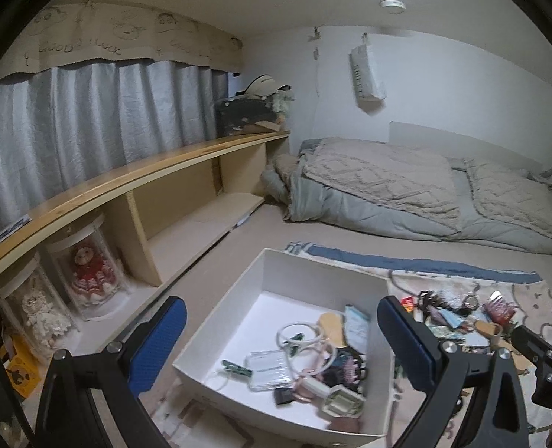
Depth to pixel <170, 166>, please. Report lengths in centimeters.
about 49.8 cm
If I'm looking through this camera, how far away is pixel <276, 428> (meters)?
about 0.197 m
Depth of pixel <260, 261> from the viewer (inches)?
about 17.9 in
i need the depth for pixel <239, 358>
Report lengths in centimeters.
about 34.7 cm
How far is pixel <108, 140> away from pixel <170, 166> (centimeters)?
about 33.1 cm
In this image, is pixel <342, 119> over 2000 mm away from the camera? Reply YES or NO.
NO
